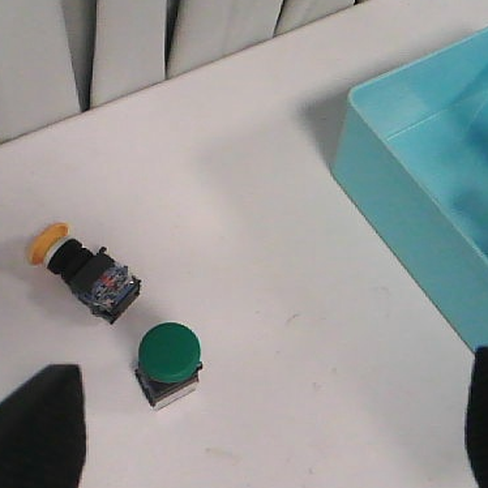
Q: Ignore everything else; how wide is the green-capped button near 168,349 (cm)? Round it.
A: 4cm
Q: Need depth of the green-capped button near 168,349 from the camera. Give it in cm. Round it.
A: 40cm
